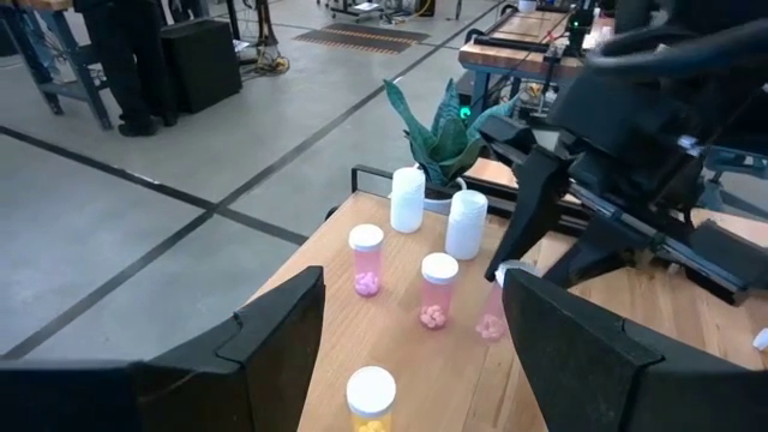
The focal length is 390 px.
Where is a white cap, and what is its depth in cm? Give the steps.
Position in the image: (372, 388)
Edge pixels: (347, 392), (395, 392)
Span in pixels = 395 - 347 = 48 px
Actual span ~ 2.5 cm
Distance = focal length * actual span / span in pixels = 390 * 2.5 / 48 = 20.3 cm
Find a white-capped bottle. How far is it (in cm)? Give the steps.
Position in the image: (409, 180)
Edge pixels: (404, 232), (409, 168)
Span in pixels = sqrt((409 - 404)**2 + (232 - 168)**2) = 64 px
Actual span ~ 6.4 cm
Distance = focal length * actual span / span in pixels = 390 * 6.4 / 64 = 39.0 cm
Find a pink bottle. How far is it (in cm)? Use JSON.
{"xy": [438, 264], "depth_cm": 28.3}
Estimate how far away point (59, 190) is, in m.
2.145
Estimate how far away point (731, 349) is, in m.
0.464
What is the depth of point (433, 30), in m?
5.008
